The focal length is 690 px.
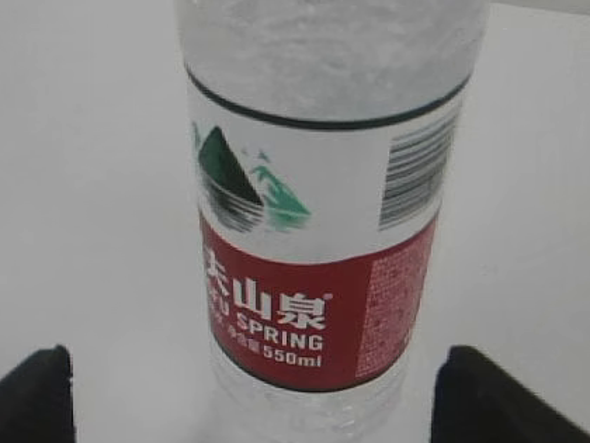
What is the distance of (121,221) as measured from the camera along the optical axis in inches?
11.35

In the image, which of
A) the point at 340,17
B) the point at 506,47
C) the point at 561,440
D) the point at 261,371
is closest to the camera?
the point at 561,440

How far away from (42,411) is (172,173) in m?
0.222

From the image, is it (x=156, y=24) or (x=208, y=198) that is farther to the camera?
(x=156, y=24)

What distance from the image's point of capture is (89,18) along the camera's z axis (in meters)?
0.418

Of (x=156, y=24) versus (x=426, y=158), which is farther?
(x=156, y=24)

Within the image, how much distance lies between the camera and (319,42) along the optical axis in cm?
12.5

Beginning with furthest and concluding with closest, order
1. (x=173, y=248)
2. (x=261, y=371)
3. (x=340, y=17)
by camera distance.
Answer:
(x=173, y=248) > (x=261, y=371) > (x=340, y=17)

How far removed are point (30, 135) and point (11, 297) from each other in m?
0.105

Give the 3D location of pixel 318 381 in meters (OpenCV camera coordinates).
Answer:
(0.006, 0.044, 0.188)

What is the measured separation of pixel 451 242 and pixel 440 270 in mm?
17

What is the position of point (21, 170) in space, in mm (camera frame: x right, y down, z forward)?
(-125, -23, 311)

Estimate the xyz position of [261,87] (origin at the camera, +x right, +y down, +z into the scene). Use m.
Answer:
(-0.006, -0.025, 0.131)

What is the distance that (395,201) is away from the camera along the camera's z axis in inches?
5.87

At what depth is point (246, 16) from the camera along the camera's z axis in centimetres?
12.6

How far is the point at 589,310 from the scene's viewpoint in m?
0.259

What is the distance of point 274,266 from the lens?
6.30 inches

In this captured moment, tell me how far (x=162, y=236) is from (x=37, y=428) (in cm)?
19.1

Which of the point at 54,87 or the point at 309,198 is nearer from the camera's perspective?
the point at 309,198

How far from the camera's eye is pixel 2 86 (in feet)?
1.187

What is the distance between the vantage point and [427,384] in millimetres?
234

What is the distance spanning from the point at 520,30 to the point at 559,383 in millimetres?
248

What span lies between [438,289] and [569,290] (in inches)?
1.90
